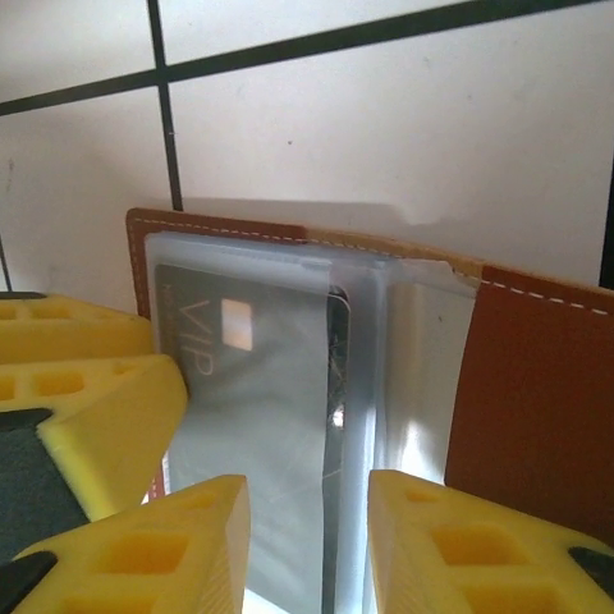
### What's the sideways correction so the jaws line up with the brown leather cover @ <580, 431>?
0.043 metres to the right

